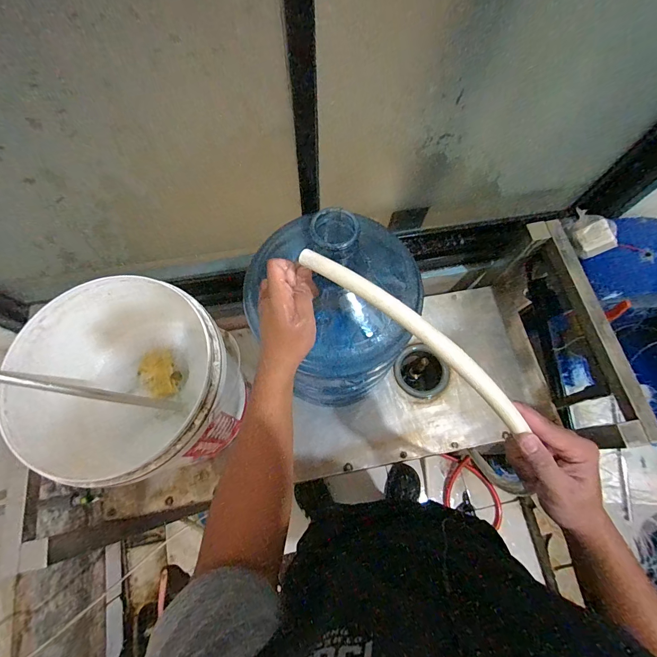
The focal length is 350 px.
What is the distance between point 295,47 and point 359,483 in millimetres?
1348

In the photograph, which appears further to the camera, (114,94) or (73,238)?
(73,238)

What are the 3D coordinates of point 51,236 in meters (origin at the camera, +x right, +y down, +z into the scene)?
(-0.469, -0.155, 0.601)

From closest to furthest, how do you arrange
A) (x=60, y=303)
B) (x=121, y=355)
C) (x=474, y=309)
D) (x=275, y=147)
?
(x=275, y=147)
(x=60, y=303)
(x=121, y=355)
(x=474, y=309)

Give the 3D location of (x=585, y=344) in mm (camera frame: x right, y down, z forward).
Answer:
(489, 32, 668)

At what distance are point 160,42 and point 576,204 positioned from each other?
0.863 meters

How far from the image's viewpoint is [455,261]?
910 mm

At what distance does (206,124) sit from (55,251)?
393 mm

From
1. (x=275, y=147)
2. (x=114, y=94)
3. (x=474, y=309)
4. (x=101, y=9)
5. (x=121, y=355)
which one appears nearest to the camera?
(x=101, y=9)

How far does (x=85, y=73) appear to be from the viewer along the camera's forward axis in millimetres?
371

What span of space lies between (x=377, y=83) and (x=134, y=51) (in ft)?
0.984

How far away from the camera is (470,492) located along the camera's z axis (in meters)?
1.338

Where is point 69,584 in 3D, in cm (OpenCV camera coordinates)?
(-73.7, 72.7, 100.1)

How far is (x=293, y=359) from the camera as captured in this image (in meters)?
0.412

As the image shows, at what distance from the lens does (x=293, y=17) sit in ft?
1.175

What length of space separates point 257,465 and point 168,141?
429 millimetres

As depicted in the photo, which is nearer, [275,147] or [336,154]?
[275,147]

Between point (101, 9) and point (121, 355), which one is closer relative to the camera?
point (101, 9)

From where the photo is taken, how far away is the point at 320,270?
358 millimetres

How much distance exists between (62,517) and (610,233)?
159.3 cm

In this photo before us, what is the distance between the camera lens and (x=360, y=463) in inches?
29.44

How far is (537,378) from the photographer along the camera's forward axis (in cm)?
79.1

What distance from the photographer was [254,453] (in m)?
0.406
